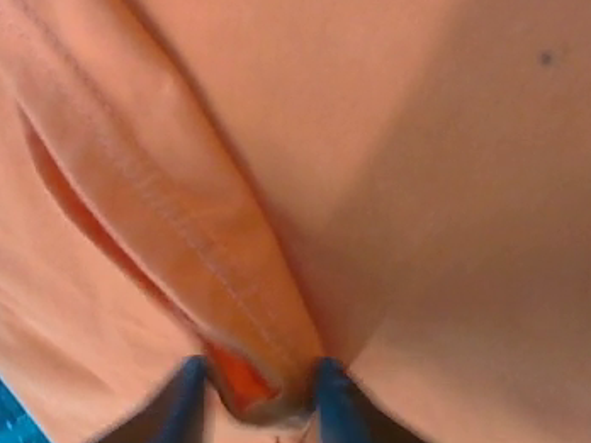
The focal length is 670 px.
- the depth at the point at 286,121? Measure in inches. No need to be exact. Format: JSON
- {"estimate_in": 6}
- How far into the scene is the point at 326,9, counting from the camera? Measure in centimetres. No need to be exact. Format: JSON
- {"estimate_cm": 14}
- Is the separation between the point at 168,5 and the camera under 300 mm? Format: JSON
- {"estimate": true}
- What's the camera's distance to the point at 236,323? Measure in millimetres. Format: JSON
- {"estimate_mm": 149}
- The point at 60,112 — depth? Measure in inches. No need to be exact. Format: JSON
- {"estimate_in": 6}
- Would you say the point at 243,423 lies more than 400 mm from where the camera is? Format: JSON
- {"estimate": false}
